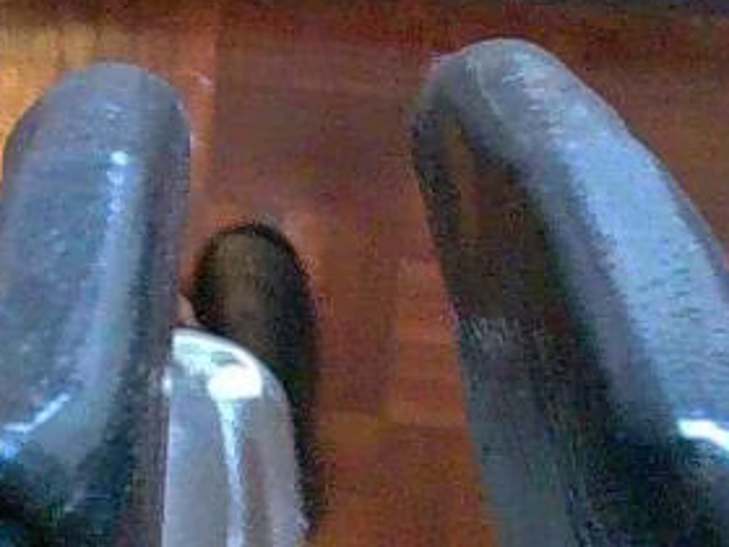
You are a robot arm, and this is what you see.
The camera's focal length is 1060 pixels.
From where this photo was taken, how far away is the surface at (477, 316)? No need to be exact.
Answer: 9 cm
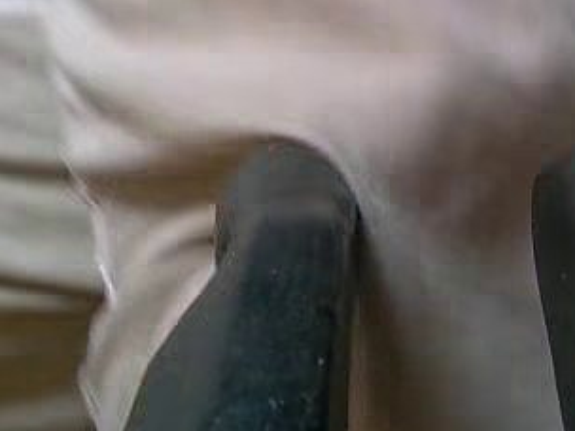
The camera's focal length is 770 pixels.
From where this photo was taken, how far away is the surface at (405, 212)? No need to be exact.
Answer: 10 cm
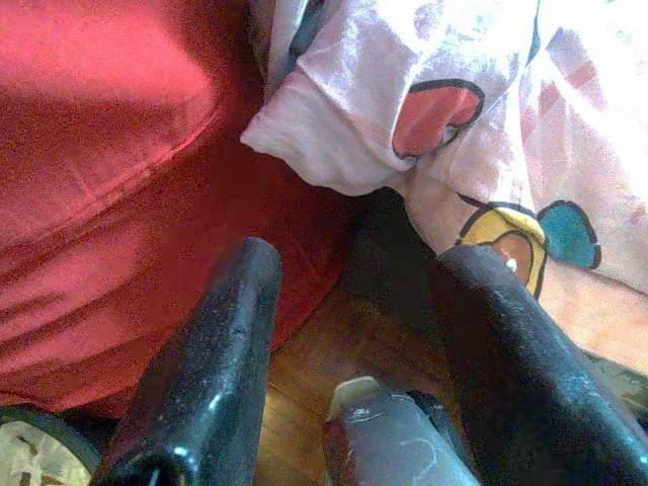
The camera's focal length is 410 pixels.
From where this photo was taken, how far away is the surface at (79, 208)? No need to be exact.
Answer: 18 cm
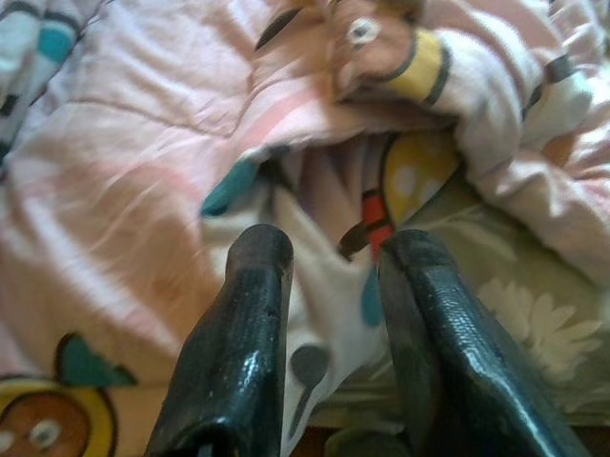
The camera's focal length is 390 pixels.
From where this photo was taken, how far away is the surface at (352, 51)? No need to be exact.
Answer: 15 cm
